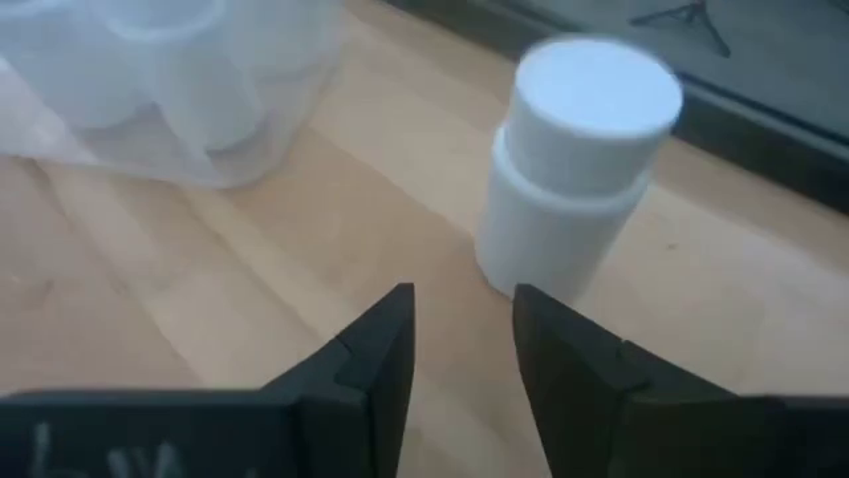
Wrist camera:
Question: Camera-to-white cap seen at (597, 101) range? A rough figure will do. Write numbers in words.
Answer: Ten centimetres

Question: How wide must the gripper open to fit around the white cap seen at (597, 101)? A rough figure will do. Write numbers in words.
Answer: Three centimetres

